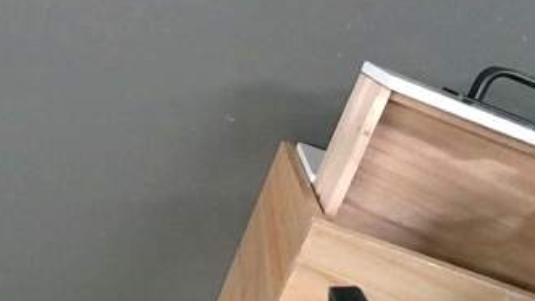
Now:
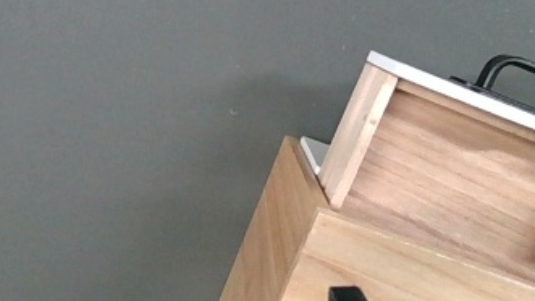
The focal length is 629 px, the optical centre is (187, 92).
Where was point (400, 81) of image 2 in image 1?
[393, 94]
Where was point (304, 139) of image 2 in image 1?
[300, 146]
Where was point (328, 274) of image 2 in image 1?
[323, 282]
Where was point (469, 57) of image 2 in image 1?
[463, 65]
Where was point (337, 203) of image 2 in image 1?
[331, 211]
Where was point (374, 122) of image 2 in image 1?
[367, 133]
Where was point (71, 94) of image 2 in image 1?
[70, 101]
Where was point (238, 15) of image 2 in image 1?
[235, 23]
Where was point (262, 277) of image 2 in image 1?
[258, 283]
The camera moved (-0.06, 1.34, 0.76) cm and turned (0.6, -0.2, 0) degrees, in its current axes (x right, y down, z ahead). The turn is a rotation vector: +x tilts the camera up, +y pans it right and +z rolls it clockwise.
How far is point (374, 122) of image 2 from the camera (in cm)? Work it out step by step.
In image 1: (367, 133)
Lens distortion: small
Corrected for the turn = (367, 133) rotated by (-0.6, 0.2, 0) degrees = (370, 140)
Parallax in y = 140 − 122 = 18 px
Pixels from centre = 140 − 92 = 48 px
Depth = (focal length × move down − pixels from centre × move ahead) ÷ parallax = (629 × 1.34 − 48 × 0.76) ÷ 18 = (842.86 − 36.48) ÷ 18 = 806.38 ÷ 18 = 44.8 cm
